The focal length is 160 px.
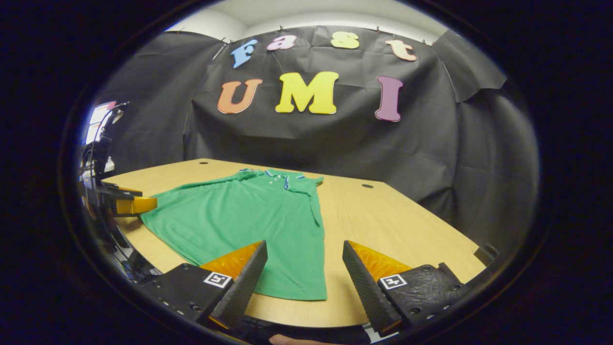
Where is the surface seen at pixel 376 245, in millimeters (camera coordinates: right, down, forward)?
(122, 143, 218)

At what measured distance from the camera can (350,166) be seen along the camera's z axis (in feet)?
2.556

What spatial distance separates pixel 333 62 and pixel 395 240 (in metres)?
0.998

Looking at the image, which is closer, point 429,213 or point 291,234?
point 291,234

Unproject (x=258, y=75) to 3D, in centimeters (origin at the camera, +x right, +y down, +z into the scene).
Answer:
(-31.7, -72.8, 78.5)

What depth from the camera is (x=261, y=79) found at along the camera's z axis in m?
0.785

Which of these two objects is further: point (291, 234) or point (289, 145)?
point (289, 145)

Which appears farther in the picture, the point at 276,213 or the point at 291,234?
the point at 276,213

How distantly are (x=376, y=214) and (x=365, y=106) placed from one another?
0.613m

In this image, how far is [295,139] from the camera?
2.591 feet

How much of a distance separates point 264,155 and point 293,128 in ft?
0.772

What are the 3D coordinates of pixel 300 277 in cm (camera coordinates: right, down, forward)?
(-0.7, 14.7, 14.9)

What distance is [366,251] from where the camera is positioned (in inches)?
4.43

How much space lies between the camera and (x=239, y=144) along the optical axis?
2.775ft

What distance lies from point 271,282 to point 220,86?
4.047 feet

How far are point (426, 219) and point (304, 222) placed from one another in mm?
345

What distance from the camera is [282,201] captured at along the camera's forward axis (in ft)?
1.236

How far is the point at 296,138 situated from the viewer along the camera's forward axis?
0.787 m

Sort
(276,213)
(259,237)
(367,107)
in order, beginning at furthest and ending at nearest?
(367,107)
(276,213)
(259,237)

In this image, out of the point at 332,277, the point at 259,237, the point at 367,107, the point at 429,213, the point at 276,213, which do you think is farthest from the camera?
the point at 367,107

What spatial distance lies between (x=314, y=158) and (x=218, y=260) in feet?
2.451

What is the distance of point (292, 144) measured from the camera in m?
0.800

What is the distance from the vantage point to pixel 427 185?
605mm
